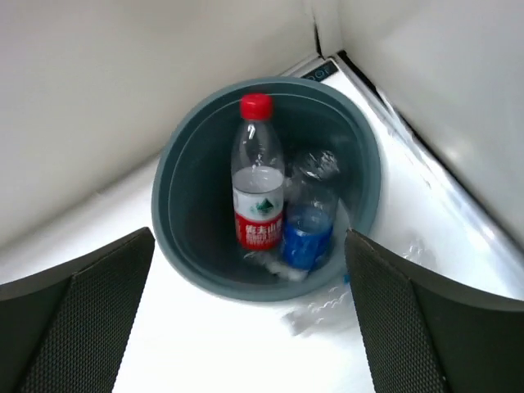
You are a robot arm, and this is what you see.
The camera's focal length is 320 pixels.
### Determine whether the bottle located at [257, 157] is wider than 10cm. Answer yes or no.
No.

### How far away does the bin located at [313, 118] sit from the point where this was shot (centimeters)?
35.2cm.

